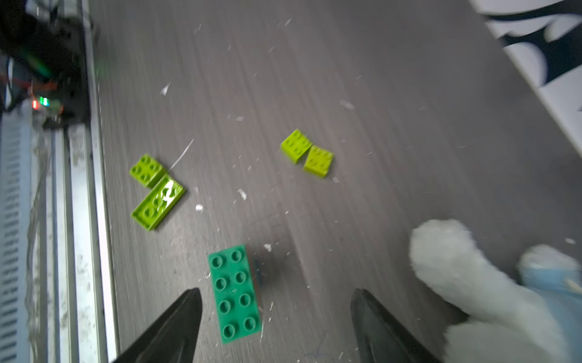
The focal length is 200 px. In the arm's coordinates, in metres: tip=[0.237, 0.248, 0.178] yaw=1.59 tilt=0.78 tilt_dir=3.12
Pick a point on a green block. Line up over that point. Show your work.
Green block: pixel (235, 296)
Where the gripper would land: (276, 270)
Error right in the picture: about -0.034 m
Error up in the picture: about -0.011 m
Picture right, in the arm's axes = (cos(yaw), sin(yaw)) = (cos(1.59), sin(1.59)) = (-0.019, 1.000)
Picture up, in the arm's axes = (-sin(yaw), cos(yaw)) = (-1.000, -0.019)
Move = error right * picture right + error up * picture up = -0.034 * (-0.019, 1.000) + (-0.011) * (-1.000, -0.019) = (0.012, -0.034) m
New position = tip + move = (0.237, 0.248) + (0.012, -0.034) = (0.249, 0.214) m
Distance to move = sqrt(0.012^2 + (-0.034)^2) = 0.036 m
Already lined up (within 0.02 m)? 0.036 >= 0.02, so no
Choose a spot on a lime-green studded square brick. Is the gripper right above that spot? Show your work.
Lime-green studded square brick: pixel (318, 161)
Where the gripper would land: (276, 270)
Error right in the picture: about 0.055 m
Error up in the picture: about 0.131 m
Picture right, in the arm's axes = (cos(yaw), sin(yaw)) = (cos(1.59), sin(1.59)) = (-0.019, 1.000)
Picture up, in the arm's axes = (-sin(yaw), cos(yaw)) = (-1.000, -0.019)
Move = error right * picture right + error up * picture up = 0.055 * (-0.019, 1.000) + 0.131 * (-1.000, -0.019) = (-0.132, 0.053) m
New position = tip + move = (0.237, 0.248) + (-0.132, 0.053) = (0.105, 0.301) m
Distance to move = sqrt((-0.132)^2 + 0.053^2) = 0.142 m
Lined up (within 0.02 m)? 0.142 >= 0.02, so no
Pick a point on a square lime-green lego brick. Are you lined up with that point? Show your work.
Square lime-green lego brick: pixel (296, 145)
Where the gripper would land: (276, 270)
Error right in the picture: about 0.025 m
Error up in the picture: about 0.153 m
Picture right, in the arm's axes = (cos(yaw), sin(yaw)) = (cos(1.59), sin(1.59)) = (-0.019, 1.000)
Picture up, in the arm's axes = (-sin(yaw), cos(yaw)) = (-1.000, -0.019)
Move = error right * picture right + error up * picture up = 0.025 * (-0.019, 1.000) + 0.153 * (-1.000, -0.019) = (-0.153, 0.022) m
New position = tip + move = (0.237, 0.248) + (-0.153, 0.022) = (0.084, 0.270) m
Distance to move = sqrt((-0.153)^2 + 0.022^2) = 0.155 m
Lined up (within 0.02 m)? 0.155 >= 0.02, so no
